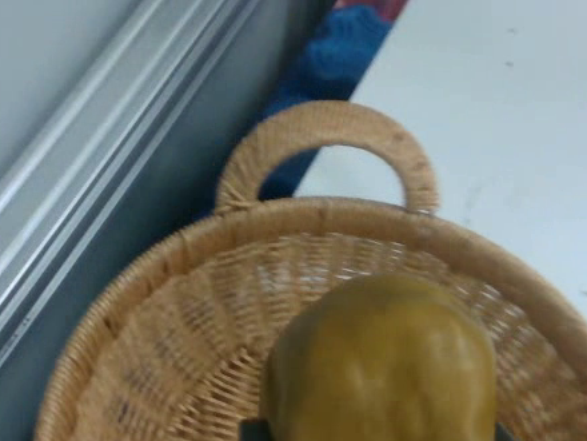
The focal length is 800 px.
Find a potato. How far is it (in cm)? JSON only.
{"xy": [386, 422], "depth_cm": 15.2}
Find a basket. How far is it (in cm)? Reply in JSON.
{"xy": [144, 384], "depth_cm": 40.6}
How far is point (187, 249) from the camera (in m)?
0.392
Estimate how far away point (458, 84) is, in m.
0.547
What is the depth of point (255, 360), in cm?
43.5
